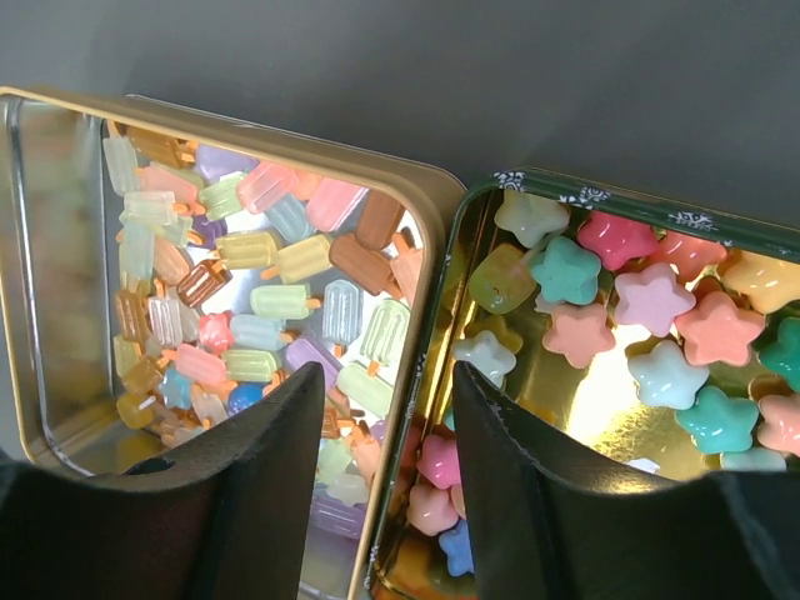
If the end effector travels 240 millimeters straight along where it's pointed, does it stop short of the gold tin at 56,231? no
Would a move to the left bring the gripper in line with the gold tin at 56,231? yes
